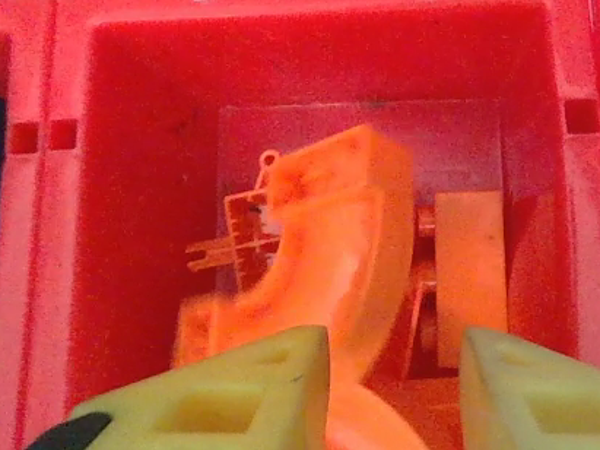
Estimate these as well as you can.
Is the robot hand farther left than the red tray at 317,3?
Nope.
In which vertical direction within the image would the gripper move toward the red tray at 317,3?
up
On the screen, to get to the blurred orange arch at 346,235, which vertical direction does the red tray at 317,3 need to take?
down
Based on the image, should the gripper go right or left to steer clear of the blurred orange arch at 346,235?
right
